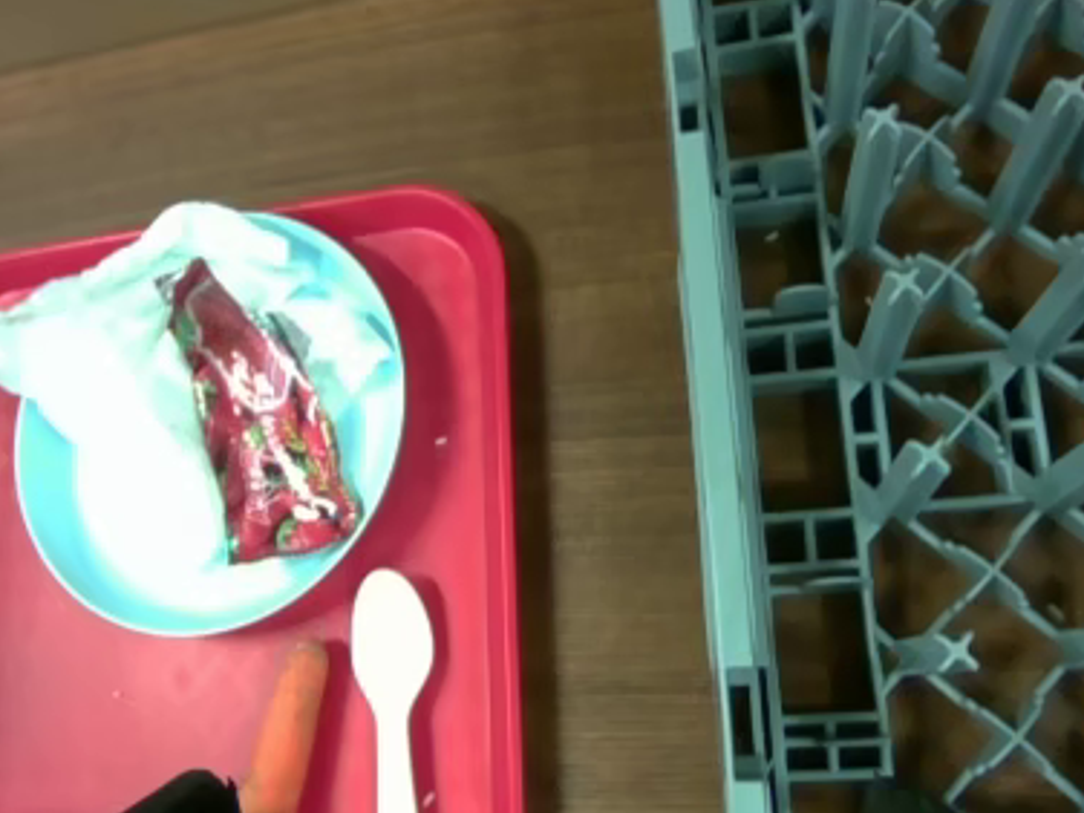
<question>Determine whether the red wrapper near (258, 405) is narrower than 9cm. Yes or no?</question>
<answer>Yes</answer>
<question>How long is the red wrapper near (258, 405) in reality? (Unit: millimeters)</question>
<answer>114mm</answer>
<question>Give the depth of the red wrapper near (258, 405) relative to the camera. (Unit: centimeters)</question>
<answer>38.8cm</answer>
